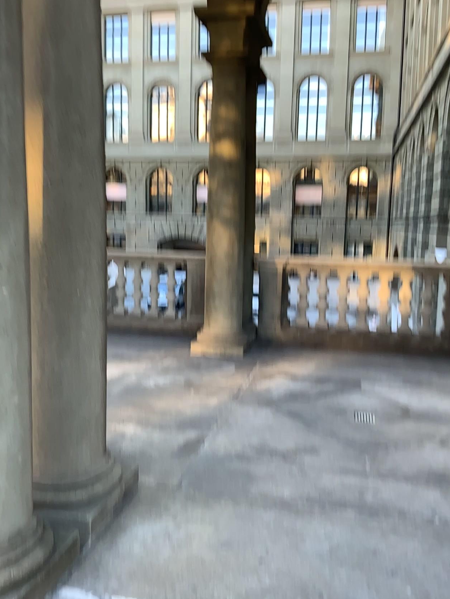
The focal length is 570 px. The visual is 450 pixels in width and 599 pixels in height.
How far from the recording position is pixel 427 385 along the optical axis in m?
4.80

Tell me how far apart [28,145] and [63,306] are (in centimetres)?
73

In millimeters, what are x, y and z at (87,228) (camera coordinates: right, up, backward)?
(-624, 322, -2584)

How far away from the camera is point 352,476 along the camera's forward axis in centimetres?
308

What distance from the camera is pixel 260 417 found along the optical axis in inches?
155

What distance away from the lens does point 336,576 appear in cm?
228

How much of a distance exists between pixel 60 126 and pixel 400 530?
7.71ft

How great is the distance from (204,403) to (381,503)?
1663 millimetres

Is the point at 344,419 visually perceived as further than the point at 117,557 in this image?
Yes

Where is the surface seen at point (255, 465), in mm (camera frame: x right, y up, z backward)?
(168, -927, -3238)

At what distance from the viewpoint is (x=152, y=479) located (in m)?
3.04

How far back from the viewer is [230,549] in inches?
96.3

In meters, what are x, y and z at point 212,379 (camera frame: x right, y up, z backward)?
(-0.11, -0.69, -4.93)

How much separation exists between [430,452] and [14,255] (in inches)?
99.5

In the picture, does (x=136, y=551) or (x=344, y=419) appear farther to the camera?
(x=344, y=419)

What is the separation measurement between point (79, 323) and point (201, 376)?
2.46m

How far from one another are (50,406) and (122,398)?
157cm

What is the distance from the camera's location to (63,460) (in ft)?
8.83

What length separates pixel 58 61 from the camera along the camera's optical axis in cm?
243

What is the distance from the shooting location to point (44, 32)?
237 cm
